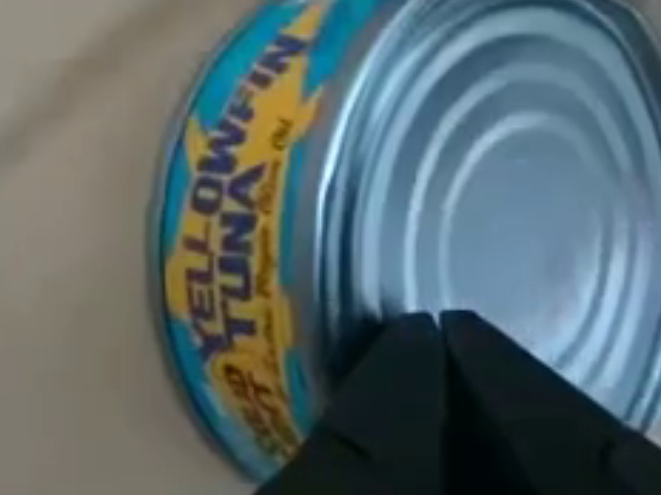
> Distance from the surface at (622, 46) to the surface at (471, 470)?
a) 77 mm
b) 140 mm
a
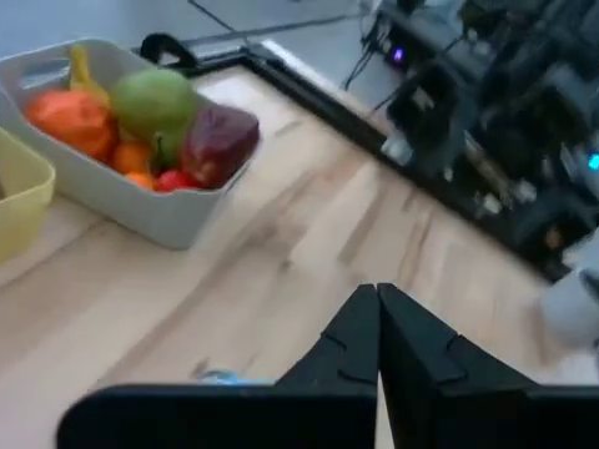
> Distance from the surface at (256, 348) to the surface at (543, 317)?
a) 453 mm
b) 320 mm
a
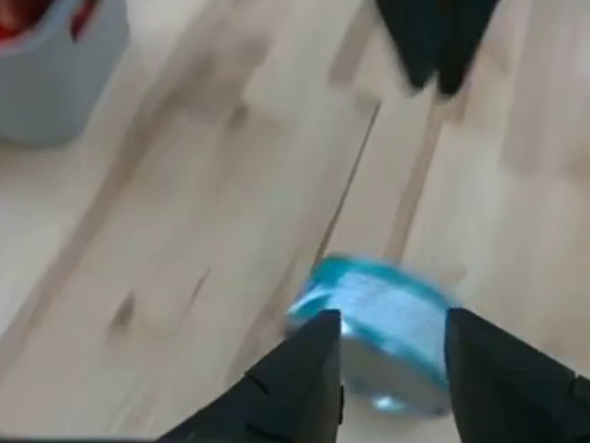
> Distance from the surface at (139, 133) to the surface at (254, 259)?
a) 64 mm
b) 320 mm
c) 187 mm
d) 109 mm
d
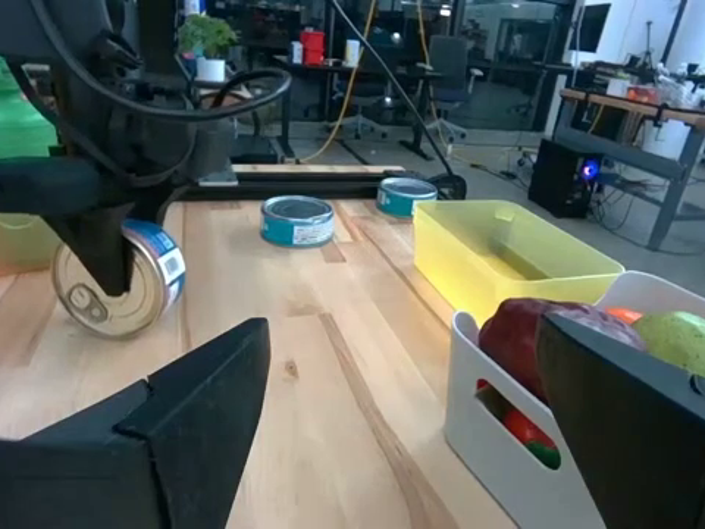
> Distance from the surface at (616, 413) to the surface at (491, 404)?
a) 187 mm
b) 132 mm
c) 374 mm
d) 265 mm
a
